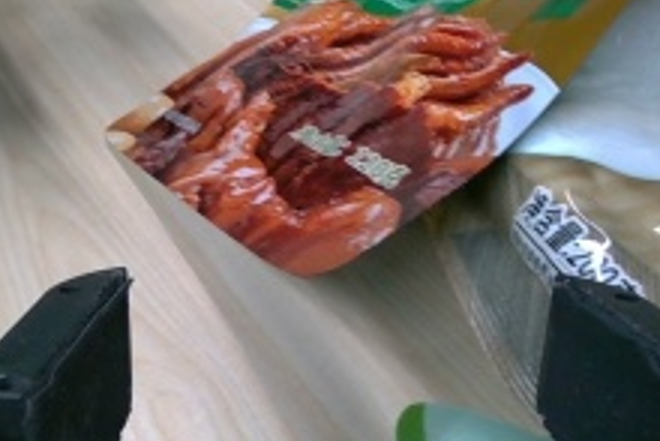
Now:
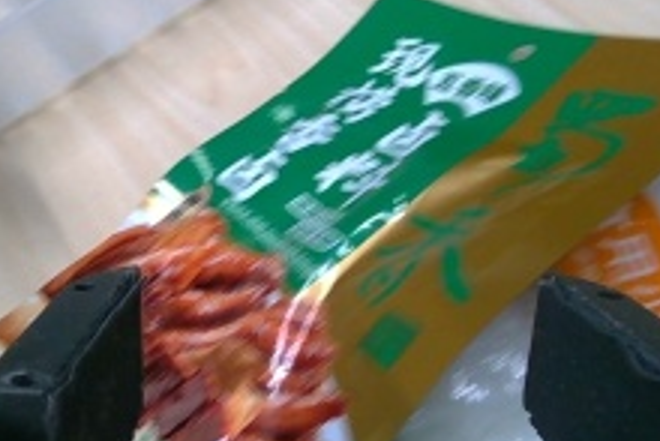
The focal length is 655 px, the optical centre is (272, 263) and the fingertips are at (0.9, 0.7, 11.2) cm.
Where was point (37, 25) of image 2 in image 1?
out of view
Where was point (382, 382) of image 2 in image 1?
[562, 28]
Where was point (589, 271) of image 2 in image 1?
out of view
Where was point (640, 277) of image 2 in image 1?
out of view
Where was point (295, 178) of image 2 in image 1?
out of view
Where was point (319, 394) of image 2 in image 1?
[492, 64]
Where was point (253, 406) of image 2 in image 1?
[424, 83]
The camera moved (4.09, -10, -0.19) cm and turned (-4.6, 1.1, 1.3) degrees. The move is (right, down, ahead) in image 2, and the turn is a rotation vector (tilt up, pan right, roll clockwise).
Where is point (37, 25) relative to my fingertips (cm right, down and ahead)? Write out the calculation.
In image 1: out of view, so can't triangulate
Depth by eye ≈ 27.6 cm
Right of the camera = (x - centre x) * depth / focal length = (37 - 272) * 27.6 / 655 = -9.9 cm
Down from the camera = (y - centre y) * depth / focal length = (25 - 263) * 27.6 / 655 = -10.0 cm
From the fingertips = (right, down, depth) - fingertips = (-9.9, -10.0, 27.6) - (0.9, 0.7, 11.2) = (-10.8, -10.7, 16.4) cm
Between the fingers? no
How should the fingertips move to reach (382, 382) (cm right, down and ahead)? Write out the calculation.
In image 1: (562, 28)
Lens distortion: small
Without the rotation = (562, 28) rotated by (4.6, -1.1, -1.3) degrees = (550, -38)
Shift in y = -38 - 382 = -420 px
Pixels from centre = -38 - 263 = -301 px
Depth = (focal length * move down - pixels from centre * move ahead) / shift = (655 * (-10) - (-301) * (-0.19)) / (-420) = (-6550 - 57.19) / (-420) = -6607.19 / (-420) = 15.7 cm
Right of the camera = (x - centre x) * depth / focal length = (382 - 272) * 15.7 / 655 = 2.6 cm
Down from the camera = (y - centre y) * depth / focal length = (382 - 263) * 15.7 / 655 = 2.9 cm
From the fingertips = (right, down, depth) - fingertips = (2.6, 2.9, 15.7) - (0.9, 0.7, 11.2) = (1.7, 2.2, 4.5) cm
Between the fingers? no
